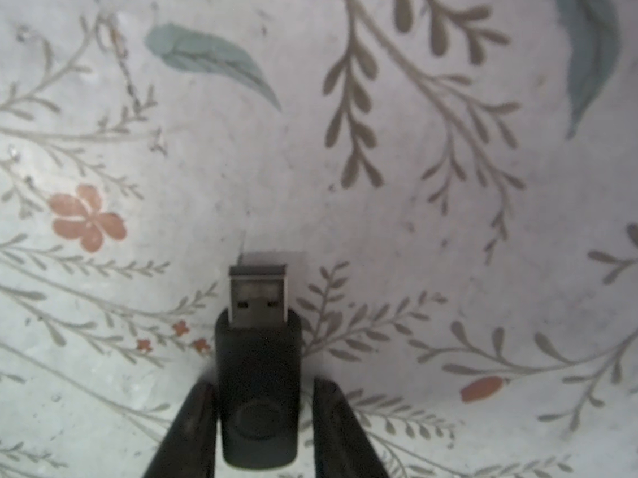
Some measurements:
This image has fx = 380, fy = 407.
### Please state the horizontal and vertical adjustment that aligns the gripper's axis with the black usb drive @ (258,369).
It needs 0.2 centimetres to the left and 1.6 centimetres up.

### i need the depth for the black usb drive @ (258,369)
That's 8.5 centimetres.

